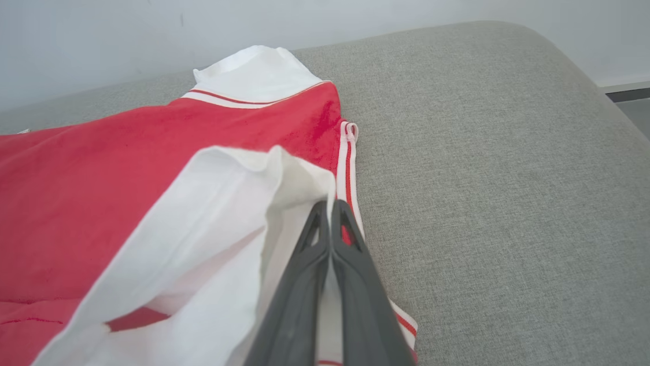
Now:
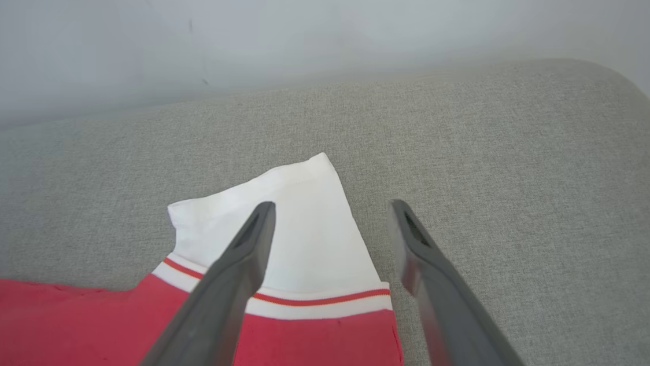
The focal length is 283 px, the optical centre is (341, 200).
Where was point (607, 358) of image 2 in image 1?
[504, 181]
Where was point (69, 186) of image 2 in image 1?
[64, 117]
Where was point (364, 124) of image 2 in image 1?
[312, 57]
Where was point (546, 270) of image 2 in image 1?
[452, 130]
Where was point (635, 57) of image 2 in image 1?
[550, 31]
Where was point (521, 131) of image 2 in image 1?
[435, 54]
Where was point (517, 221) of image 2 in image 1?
[429, 103]
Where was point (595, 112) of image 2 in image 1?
[495, 41]
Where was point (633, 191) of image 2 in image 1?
[524, 83]
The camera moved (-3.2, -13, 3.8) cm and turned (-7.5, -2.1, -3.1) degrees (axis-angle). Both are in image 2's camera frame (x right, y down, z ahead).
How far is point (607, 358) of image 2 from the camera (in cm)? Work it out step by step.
In image 1: (504, 181)
Lens distortion: too large to triangulate
Depth by eye ≈ 16.3 cm
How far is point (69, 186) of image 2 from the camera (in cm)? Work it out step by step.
In image 1: (64, 117)
Lens distortion: too large to triangulate
Depth by eye ≈ 25.1 cm
